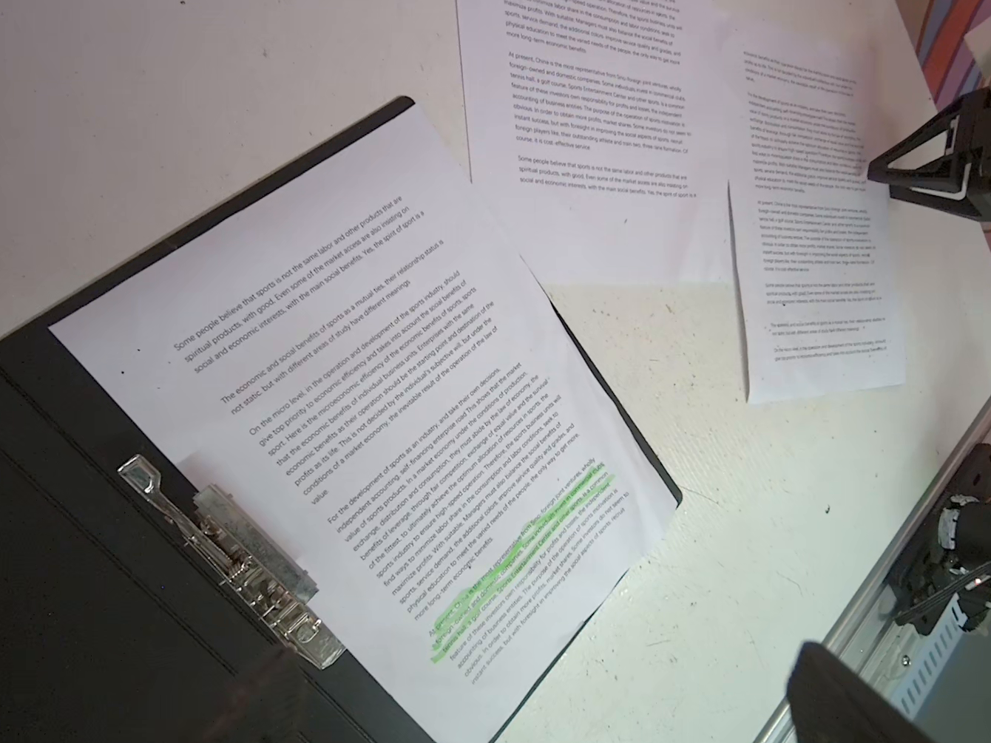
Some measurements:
> Under 10 cm from my fingertips to the metal spine clip near x=259, y=573?
No.
